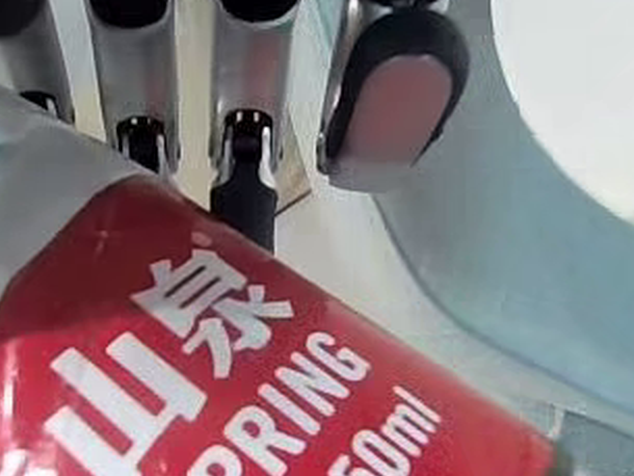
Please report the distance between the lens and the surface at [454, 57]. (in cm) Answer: 10.2 centimetres
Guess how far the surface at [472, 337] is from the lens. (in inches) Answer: 18.3 inches
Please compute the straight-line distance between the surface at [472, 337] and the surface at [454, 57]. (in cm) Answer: 38.6 centimetres
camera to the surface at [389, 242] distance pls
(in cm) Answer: 47.9 centimetres
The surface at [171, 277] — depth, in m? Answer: 0.081 metres
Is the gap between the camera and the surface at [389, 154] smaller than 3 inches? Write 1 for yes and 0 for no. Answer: 0
